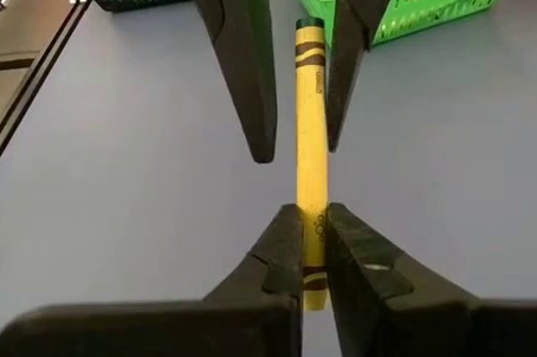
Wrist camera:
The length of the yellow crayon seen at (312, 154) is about 8.0 centimeters.
